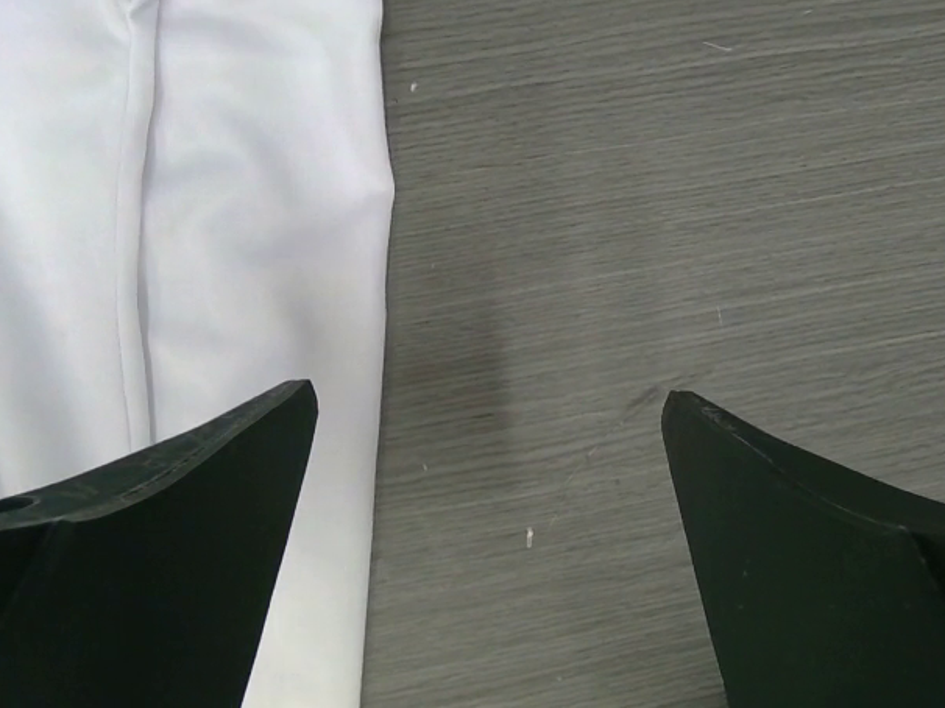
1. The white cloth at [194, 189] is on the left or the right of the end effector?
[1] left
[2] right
[1]
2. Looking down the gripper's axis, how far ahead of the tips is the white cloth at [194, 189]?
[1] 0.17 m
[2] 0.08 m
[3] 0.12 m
[3]
